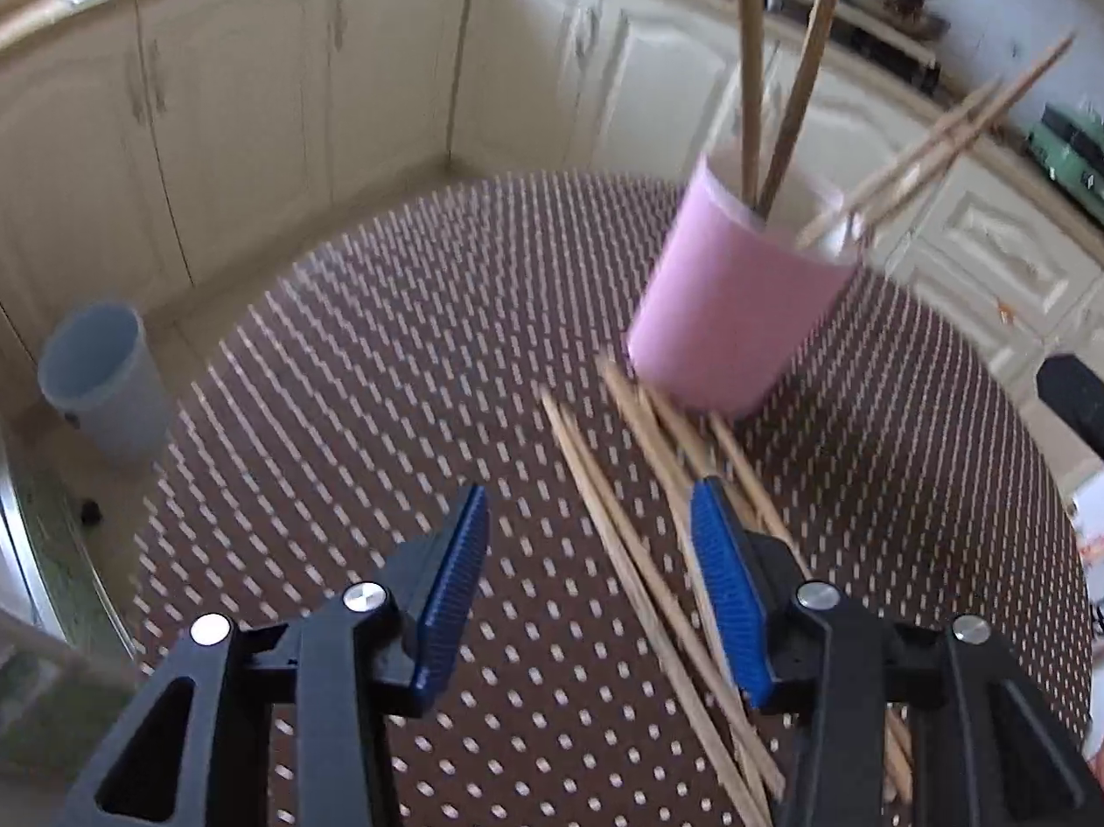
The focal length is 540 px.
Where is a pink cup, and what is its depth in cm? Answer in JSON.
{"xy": [730, 303], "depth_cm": 22.8}
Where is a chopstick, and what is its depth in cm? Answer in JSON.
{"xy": [584, 469], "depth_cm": 22.9}
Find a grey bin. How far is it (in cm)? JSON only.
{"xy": [133, 418], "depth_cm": 68.3}
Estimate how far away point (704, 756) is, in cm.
15.7
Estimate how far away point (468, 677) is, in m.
0.161
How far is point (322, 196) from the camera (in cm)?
121.0
